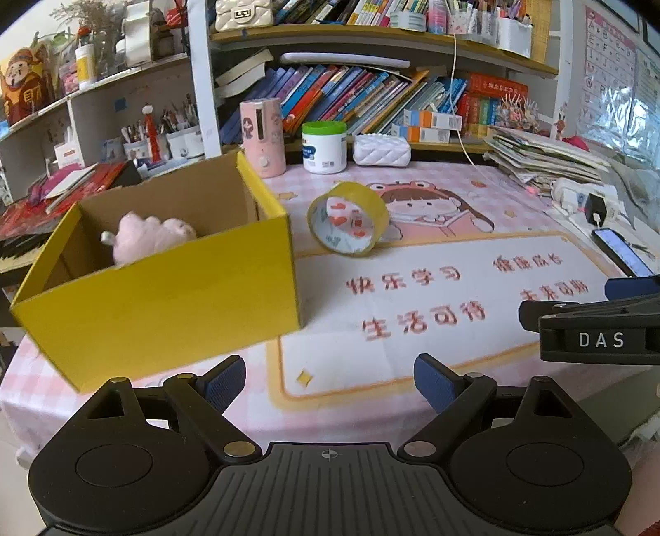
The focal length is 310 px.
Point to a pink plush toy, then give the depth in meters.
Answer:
[149,238], 0.300 meters

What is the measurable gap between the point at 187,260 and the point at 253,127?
0.434m

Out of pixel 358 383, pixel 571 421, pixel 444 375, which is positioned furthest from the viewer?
pixel 358 383

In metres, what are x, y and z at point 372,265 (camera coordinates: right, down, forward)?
(0.047, -0.022, 0.355)

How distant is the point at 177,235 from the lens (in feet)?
1.072

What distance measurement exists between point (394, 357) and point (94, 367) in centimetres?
26.4

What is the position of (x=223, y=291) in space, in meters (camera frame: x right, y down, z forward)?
(-0.079, 0.005, 0.218)

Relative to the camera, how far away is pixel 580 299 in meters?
0.301

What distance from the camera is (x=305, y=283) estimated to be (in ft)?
1.085

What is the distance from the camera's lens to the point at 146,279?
0.183 metres

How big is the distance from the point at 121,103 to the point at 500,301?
3.670 feet

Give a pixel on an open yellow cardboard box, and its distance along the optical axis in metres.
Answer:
(164, 297), 0.197 metres

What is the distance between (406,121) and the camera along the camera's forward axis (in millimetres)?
661

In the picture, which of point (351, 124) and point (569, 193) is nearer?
point (569, 193)

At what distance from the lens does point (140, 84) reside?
26.38 inches

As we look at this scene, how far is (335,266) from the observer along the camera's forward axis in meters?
0.353

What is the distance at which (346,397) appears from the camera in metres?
0.227

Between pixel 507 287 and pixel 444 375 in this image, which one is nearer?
pixel 444 375

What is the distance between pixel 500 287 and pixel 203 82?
655 millimetres
